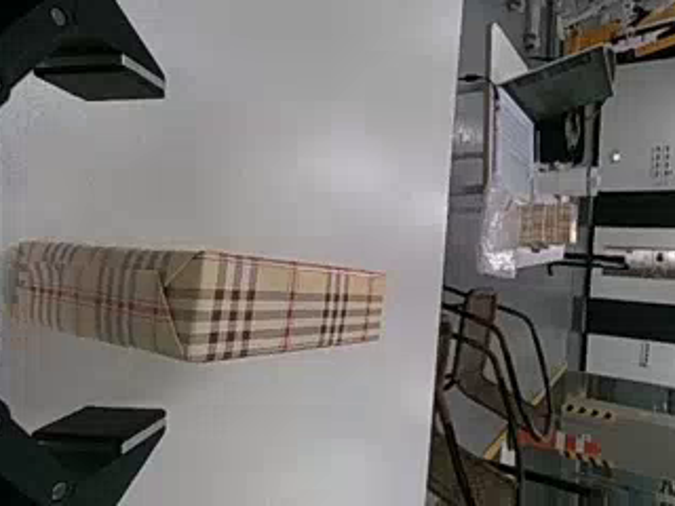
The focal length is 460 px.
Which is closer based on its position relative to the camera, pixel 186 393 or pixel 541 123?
pixel 186 393

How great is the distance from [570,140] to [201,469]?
5.052 feet

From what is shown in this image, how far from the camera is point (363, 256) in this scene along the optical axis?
0.401 meters

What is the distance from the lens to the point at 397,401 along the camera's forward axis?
1.539ft

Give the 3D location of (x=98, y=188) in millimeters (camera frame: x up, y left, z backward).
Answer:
(28, 104, -211)

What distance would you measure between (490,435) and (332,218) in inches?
170.47

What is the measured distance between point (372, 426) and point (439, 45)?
420 millimetres

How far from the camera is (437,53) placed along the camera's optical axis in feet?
1.678

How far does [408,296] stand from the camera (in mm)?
476

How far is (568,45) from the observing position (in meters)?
5.634

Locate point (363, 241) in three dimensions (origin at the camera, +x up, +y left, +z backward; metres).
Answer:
(0.010, -0.024, -0.400)

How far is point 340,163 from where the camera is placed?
0.365m

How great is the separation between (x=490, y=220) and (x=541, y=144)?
2.150ft

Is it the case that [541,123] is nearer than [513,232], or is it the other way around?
[513,232]

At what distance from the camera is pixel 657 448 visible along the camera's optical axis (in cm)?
624.8

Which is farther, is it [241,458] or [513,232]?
[513,232]

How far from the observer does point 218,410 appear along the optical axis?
27.5cm

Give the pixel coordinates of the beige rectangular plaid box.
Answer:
(243, 306)
